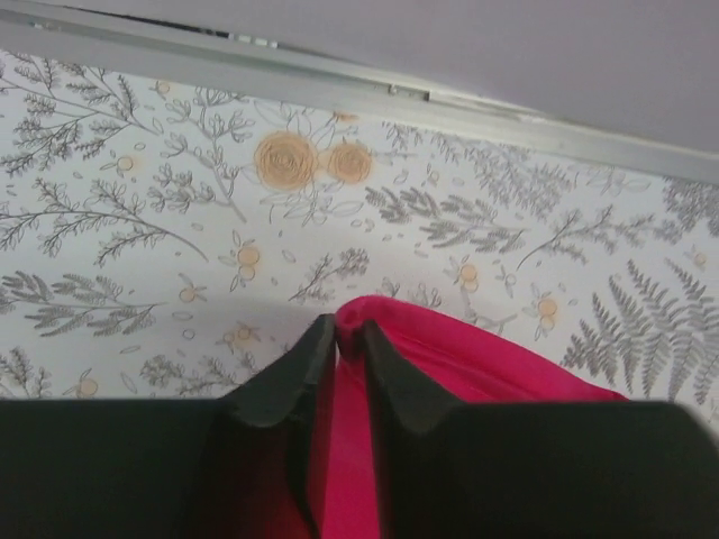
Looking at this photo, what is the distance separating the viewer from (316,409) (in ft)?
0.290

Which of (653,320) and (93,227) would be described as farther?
(653,320)

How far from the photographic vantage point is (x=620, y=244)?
301 millimetres

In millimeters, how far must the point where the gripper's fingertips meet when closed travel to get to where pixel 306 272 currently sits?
124

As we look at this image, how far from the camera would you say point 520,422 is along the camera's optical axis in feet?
0.106

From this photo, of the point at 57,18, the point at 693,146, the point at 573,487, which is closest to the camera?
the point at 573,487

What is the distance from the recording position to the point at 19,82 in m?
0.264

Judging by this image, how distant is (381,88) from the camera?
298 mm

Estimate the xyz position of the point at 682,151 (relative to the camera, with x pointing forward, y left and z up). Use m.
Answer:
(0.323, -0.247, 0.091)

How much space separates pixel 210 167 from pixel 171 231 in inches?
1.82

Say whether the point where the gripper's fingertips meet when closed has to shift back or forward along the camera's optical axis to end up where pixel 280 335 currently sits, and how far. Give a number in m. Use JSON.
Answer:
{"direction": "forward", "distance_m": 0.112}

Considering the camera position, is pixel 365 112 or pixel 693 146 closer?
pixel 365 112

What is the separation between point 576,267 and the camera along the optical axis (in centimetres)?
29.4

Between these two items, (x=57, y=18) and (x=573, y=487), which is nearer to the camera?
(x=573, y=487)

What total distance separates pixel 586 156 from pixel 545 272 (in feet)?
0.303

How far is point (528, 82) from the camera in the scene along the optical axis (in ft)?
0.990

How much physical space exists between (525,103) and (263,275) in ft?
0.738

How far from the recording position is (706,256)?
30.8cm

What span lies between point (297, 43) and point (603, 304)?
270 mm

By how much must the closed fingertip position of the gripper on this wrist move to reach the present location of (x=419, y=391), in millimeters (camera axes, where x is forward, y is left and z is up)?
(-66, -14, -4)

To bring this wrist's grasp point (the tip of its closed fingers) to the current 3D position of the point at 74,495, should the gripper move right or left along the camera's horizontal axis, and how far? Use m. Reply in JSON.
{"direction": "left", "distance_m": 0.017}

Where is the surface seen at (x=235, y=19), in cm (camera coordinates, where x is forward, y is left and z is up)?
(28.1, 7.4, 16.3)

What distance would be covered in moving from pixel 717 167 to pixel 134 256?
410mm

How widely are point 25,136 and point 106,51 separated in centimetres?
7.2

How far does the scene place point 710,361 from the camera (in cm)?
29.6

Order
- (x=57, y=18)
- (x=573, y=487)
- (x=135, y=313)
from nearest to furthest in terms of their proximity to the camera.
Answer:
1. (x=573, y=487)
2. (x=135, y=313)
3. (x=57, y=18)

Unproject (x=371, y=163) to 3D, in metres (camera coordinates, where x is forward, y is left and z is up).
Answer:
(0.286, -0.013, 0.071)
